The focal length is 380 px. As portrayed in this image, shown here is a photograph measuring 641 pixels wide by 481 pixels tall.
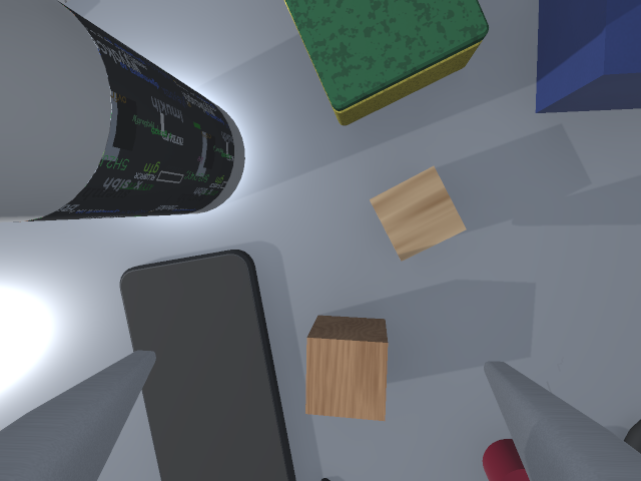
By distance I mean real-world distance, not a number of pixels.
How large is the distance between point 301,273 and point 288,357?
44mm

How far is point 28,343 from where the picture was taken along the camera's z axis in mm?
213

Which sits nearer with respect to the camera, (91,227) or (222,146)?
(222,146)

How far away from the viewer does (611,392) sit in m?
0.174

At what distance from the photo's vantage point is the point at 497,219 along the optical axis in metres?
0.174

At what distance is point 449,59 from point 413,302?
0.105 meters

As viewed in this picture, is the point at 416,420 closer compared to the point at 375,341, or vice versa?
the point at 375,341

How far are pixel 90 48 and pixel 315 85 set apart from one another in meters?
0.109

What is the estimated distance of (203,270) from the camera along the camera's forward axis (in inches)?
7.35

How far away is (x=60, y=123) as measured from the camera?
3.06 inches

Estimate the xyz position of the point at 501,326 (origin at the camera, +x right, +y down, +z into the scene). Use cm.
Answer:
(8.4, 4.0, 17.8)

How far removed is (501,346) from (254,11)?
0.195 meters

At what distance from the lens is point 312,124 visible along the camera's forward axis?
0.596ft

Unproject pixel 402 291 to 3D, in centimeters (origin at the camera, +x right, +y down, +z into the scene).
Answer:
(3.9, 2.4, 18.3)

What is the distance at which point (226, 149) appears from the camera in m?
0.163

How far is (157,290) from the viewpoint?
191 mm

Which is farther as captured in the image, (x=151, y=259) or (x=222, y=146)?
(x=151, y=259)
